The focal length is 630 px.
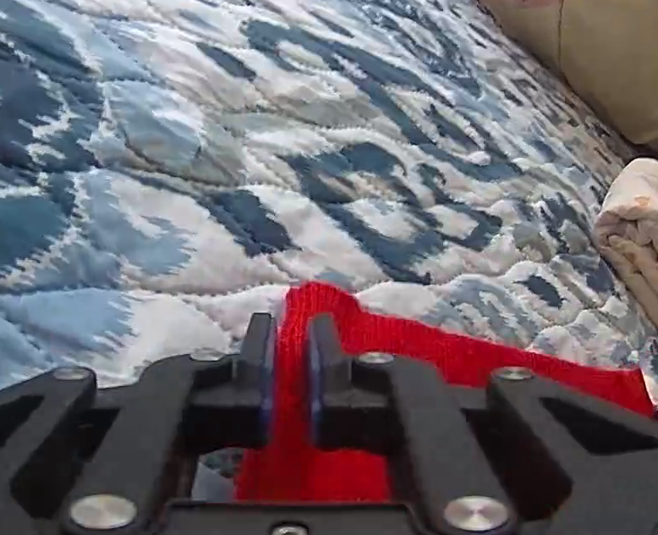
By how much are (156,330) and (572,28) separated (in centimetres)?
79.0

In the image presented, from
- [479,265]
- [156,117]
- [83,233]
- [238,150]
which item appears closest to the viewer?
[83,233]

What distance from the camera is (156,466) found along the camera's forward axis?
72 millimetres

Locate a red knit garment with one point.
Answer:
(466, 356)

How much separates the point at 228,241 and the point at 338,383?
0.112 metres

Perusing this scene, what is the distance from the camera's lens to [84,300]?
0.526 feet

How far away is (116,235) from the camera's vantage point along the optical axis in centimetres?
18.1

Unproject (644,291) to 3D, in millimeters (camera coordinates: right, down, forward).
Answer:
(260, 27, 476)

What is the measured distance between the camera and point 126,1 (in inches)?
9.98

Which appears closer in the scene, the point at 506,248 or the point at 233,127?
the point at 233,127

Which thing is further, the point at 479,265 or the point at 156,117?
the point at 479,265

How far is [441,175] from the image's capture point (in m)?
0.351

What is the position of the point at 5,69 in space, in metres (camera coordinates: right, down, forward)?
(-0.110, -0.065, 0.186)

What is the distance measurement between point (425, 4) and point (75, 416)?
0.604m

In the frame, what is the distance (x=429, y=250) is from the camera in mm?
298

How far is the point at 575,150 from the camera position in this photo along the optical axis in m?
0.630

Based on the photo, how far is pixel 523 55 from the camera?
791mm

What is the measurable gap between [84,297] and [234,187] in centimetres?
8.4
